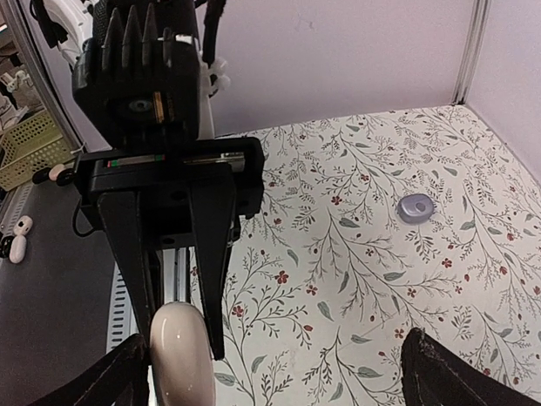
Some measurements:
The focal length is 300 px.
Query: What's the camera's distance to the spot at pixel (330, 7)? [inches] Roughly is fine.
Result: 20 in
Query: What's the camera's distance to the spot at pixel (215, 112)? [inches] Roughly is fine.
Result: 26 in
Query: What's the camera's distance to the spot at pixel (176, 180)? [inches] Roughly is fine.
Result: 5 in
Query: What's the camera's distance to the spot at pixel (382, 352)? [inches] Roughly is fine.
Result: 13 in
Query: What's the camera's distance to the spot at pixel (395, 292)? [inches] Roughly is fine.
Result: 15 in
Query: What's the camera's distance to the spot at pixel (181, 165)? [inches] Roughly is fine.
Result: 5 in
